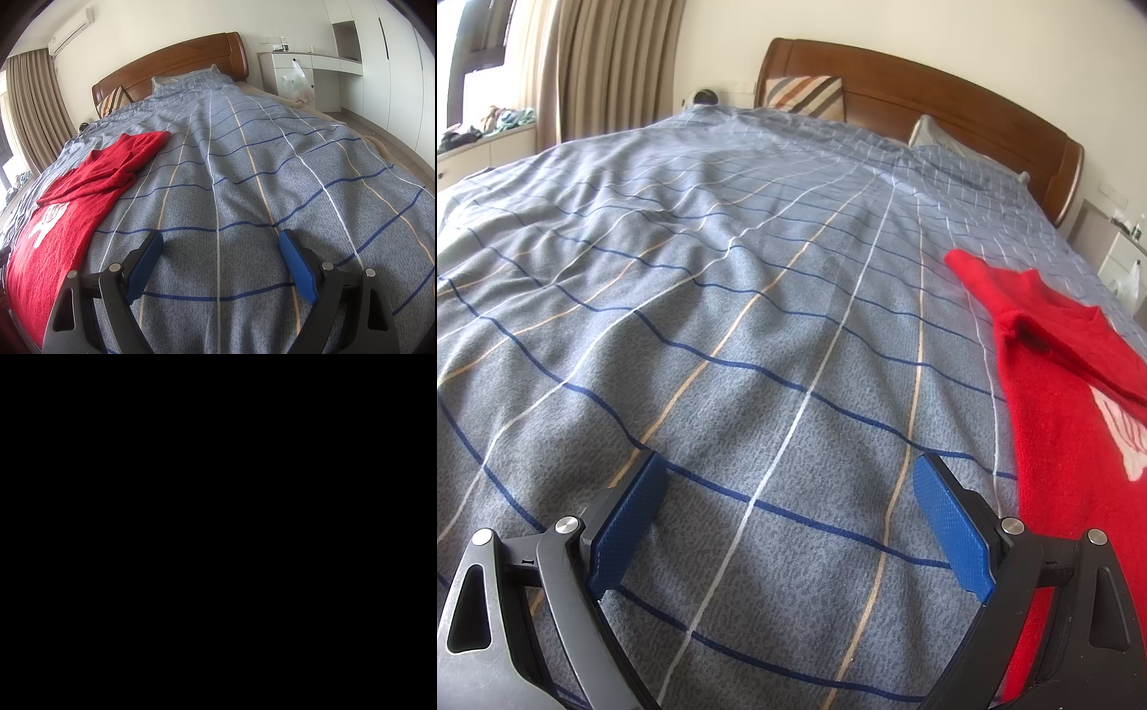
- Estimate how far from the lens the grey-blue checked bedspread at [258, 169] is.
- 15.1 centimetres
- Can you measure the wooden headboard at [168, 63] to the hanging plastic bag at [299, 81]?
- 126.9 centimetres
- is the white desk at [304, 63] further away than 200 centimetres from cam
Yes or no?
- no
- Can you see whether the wooden headboard at [168, 63] or pixel [198, 191] is farther from the camera?
- the wooden headboard at [168, 63]
